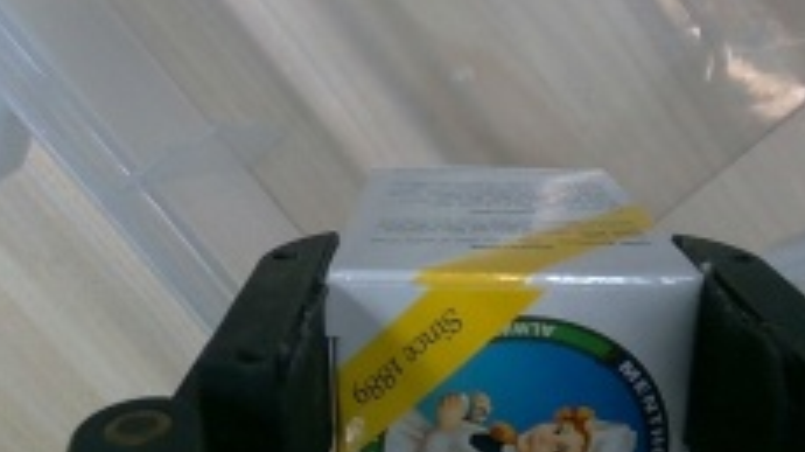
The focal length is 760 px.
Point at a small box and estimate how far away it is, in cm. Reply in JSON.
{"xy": [516, 292], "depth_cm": 8.4}
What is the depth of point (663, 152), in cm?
23.6
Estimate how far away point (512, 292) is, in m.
0.08
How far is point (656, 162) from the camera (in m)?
0.24
